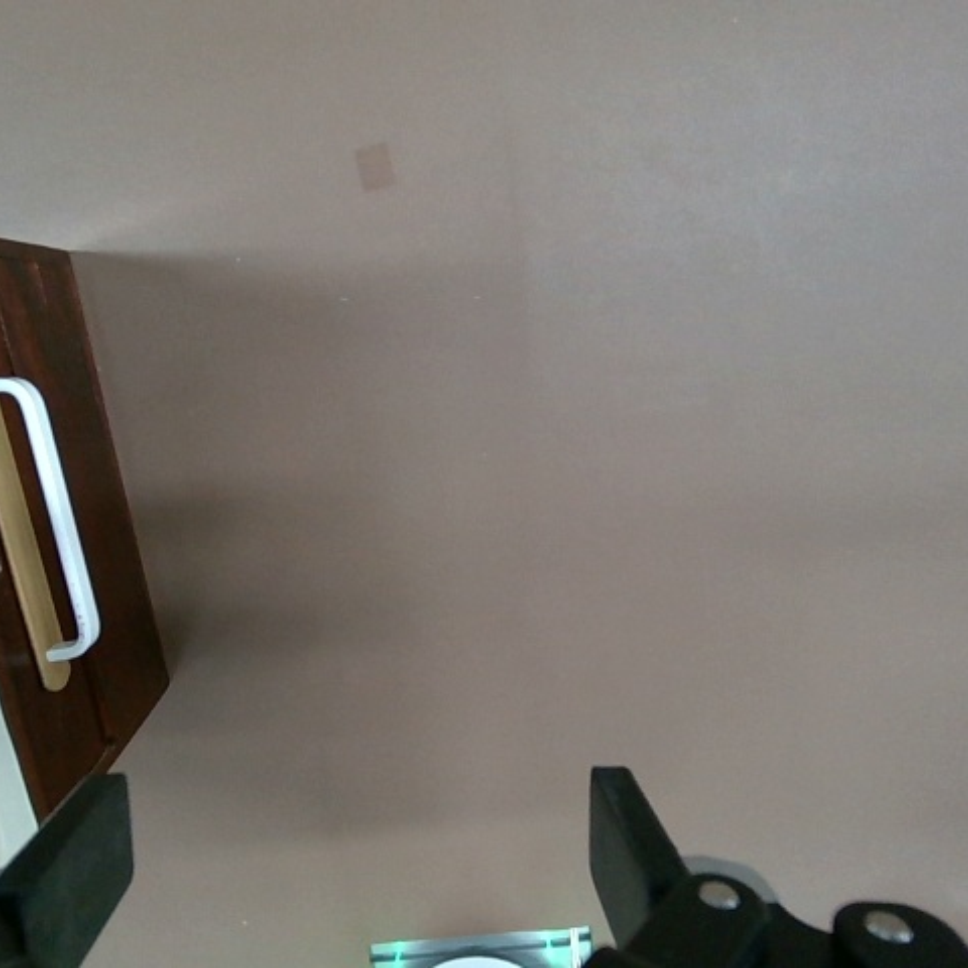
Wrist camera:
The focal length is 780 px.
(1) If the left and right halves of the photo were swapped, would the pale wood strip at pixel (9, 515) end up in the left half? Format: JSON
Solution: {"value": "no"}
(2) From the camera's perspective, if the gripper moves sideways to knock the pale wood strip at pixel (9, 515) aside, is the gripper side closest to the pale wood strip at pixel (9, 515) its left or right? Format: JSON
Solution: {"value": "left"}
